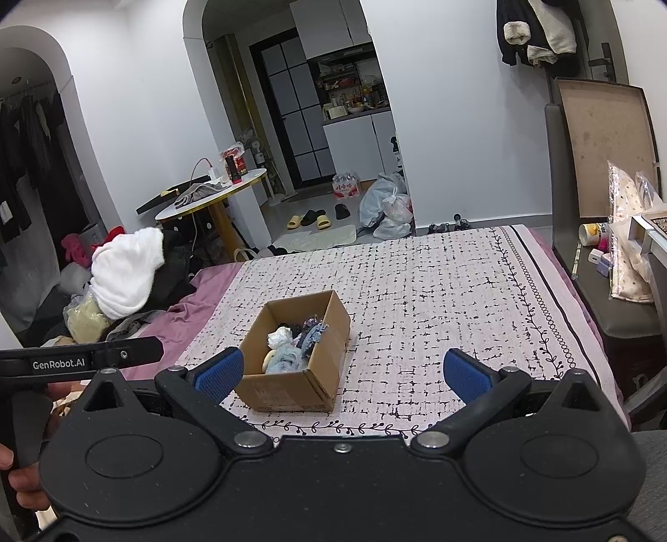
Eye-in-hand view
<question>Quick one: depth of the point at <526, 250> (millimetres)?</question>
<answer>661mm</answer>
<question>Quick one: depth of the point at <313, 239> (millimetres)?</question>
<answer>2225mm</answer>
<question>Quick one: depth of the point at <430, 259> (millimetres)?</question>
<answer>762mm</answer>
<question>Quick one: depth of the point at <425, 352> (millimetres)?</question>
<answer>515mm</answer>
